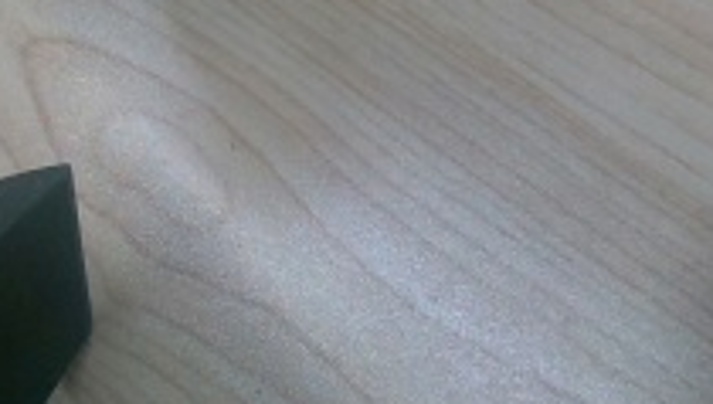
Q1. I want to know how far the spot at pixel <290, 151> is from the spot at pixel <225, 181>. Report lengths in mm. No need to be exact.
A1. 11

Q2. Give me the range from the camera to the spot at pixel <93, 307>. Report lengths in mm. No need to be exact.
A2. 112

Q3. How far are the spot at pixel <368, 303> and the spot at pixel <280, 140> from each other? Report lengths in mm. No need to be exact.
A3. 31

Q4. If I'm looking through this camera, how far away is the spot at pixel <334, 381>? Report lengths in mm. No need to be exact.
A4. 106

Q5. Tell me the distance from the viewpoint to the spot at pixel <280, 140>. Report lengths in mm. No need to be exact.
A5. 122

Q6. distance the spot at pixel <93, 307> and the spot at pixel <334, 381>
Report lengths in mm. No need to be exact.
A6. 38

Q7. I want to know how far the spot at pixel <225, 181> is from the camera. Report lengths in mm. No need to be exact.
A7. 119

